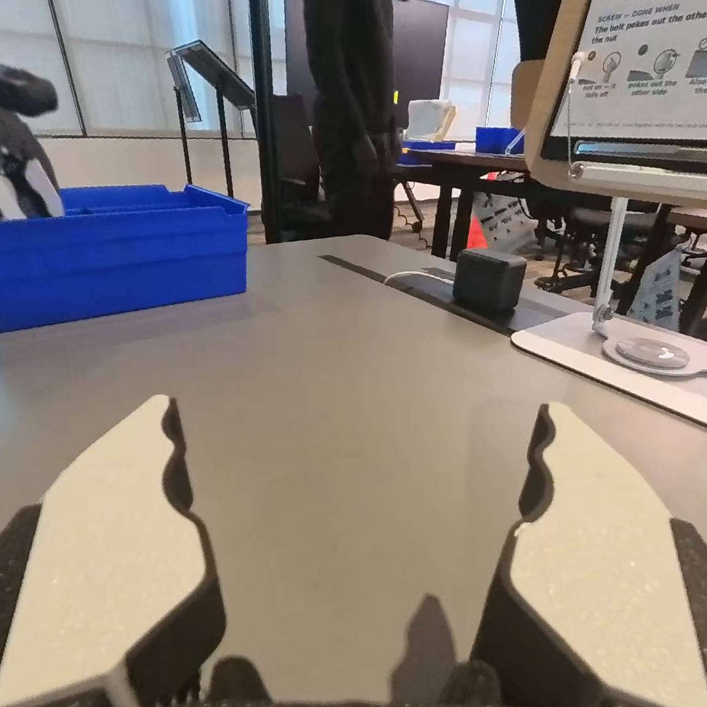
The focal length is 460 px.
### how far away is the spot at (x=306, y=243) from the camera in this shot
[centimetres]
86.5

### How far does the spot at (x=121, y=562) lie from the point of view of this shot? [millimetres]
69

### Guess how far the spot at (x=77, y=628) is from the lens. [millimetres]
59

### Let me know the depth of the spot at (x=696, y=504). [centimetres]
26.2

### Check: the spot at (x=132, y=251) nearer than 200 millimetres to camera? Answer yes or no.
No

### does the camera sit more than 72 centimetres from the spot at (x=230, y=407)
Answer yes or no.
No

